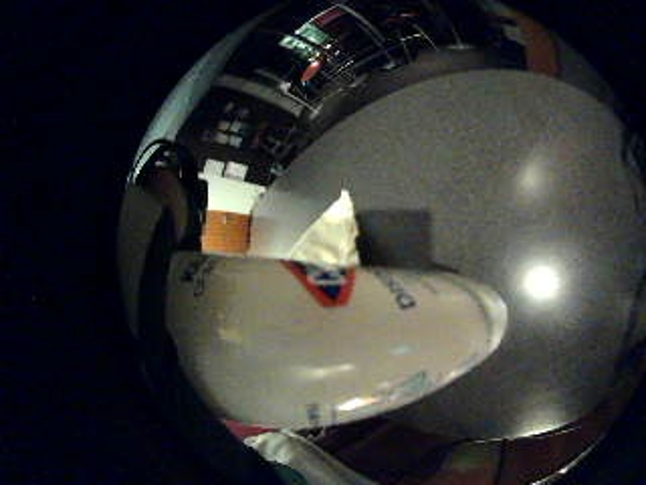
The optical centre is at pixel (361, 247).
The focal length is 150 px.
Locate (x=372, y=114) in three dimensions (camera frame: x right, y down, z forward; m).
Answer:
(0.019, -0.228, 0.204)

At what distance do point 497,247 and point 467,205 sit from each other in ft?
0.179

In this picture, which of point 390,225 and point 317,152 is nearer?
point 390,225

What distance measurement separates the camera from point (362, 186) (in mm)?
218

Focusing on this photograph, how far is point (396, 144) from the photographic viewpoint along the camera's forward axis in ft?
0.602

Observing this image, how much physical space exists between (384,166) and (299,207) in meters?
0.204

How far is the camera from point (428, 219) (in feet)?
0.538

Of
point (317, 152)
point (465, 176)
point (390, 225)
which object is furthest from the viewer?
point (317, 152)

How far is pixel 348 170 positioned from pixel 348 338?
24.7cm

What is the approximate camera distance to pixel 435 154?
0.507 ft

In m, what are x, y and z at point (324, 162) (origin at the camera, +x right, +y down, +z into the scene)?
(-0.073, -0.167, 0.269)

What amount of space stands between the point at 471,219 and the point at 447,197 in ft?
0.119

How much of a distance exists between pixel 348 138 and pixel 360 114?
5.5 cm

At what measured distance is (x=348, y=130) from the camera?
0.770 feet

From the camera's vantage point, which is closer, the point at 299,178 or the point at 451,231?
the point at 451,231

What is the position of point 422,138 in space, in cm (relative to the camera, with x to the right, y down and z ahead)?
(8.0, -14.2, 16.1)

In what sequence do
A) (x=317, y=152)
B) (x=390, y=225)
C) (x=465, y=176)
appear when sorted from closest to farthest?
(x=465, y=176), (x=390, y=225), (x=317, y=152)

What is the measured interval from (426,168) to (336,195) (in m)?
0.150

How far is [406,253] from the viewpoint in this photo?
181 millimetres

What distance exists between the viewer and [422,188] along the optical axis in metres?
0.167

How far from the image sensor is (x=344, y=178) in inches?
9.38

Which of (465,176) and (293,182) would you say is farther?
(293,182)

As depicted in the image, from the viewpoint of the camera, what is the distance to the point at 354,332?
0.043m
